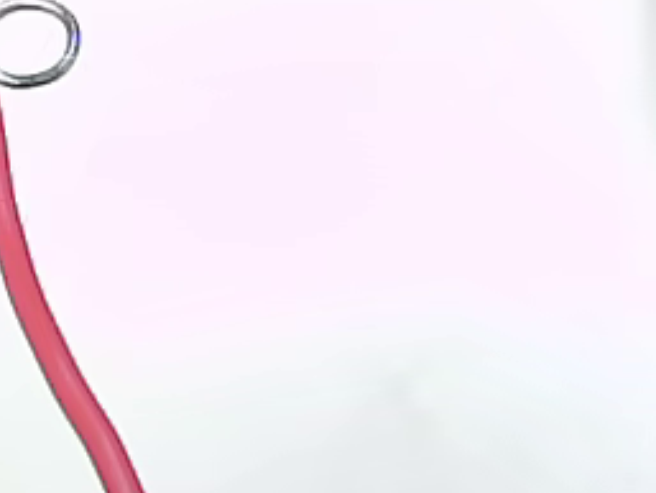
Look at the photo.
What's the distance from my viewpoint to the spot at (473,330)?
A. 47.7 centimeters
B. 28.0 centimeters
B. 28.0 centimeters
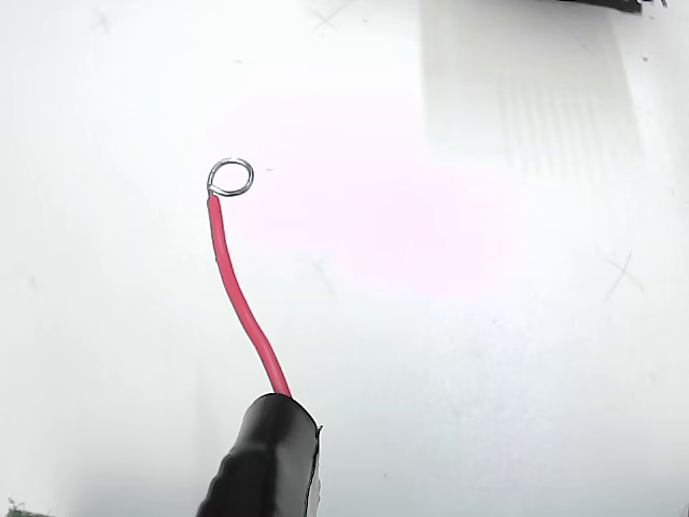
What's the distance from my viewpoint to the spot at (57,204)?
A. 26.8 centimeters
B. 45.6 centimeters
A. 26.8 centimeters
